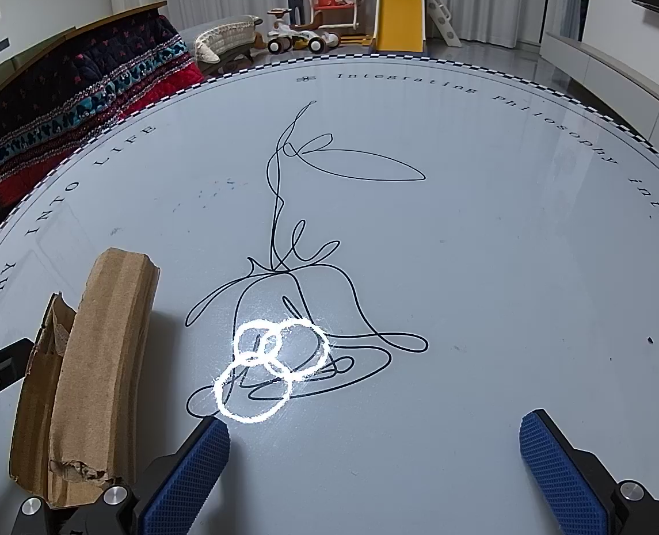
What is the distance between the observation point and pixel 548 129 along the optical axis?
272mm

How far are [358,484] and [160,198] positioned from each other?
22.8 cm

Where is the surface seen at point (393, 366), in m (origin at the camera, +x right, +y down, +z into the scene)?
(0.024, 0.037, 0.127)

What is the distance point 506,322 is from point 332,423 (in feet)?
0.271

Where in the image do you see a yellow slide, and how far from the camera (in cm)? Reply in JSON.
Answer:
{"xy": [400, 18], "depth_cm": 210.8}

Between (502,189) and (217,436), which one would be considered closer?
(217,436)

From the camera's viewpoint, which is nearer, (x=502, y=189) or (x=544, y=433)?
(x=544, y=433)

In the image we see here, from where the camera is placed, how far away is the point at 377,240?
6.92 inches

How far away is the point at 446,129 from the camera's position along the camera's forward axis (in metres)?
0.266

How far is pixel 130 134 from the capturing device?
366 mm

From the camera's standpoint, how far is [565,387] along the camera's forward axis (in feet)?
0.358

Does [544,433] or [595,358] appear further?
[595,358]

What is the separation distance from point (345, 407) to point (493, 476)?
0.190 feet

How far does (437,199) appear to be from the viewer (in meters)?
0.197

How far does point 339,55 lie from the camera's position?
486 millimetres

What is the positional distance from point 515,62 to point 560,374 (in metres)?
3.173

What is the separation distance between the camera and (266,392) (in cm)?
12.5

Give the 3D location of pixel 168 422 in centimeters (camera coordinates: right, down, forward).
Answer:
(-6.5, 5.8, 12.0)

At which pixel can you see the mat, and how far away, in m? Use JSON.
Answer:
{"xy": [489, 232], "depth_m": 0.174}
